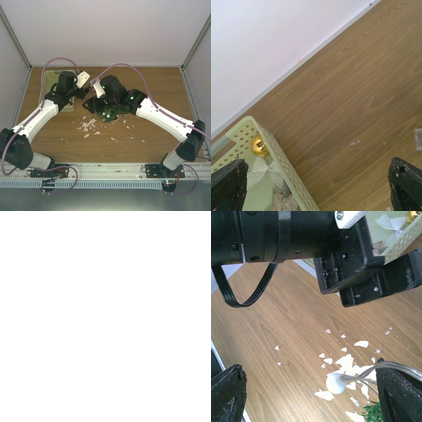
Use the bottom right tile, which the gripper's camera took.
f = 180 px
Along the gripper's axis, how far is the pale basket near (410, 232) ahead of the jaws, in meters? 0.307 meters
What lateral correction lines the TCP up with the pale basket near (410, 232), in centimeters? 19.2 centimeters right
